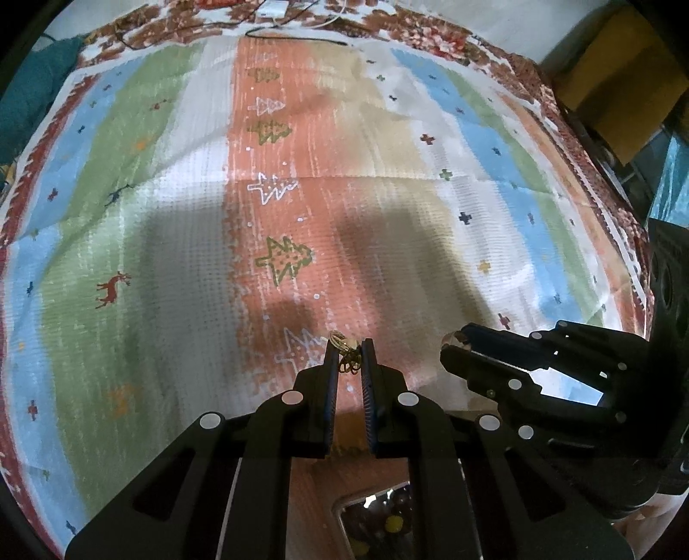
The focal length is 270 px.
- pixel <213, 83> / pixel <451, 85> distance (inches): 17.9
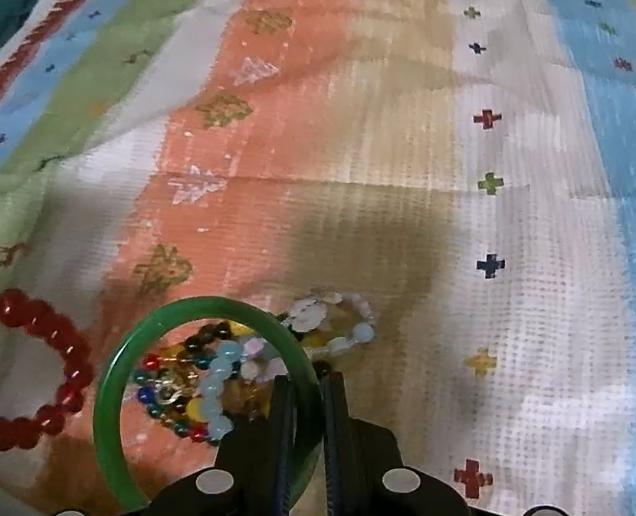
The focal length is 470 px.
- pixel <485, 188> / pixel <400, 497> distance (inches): 9.3
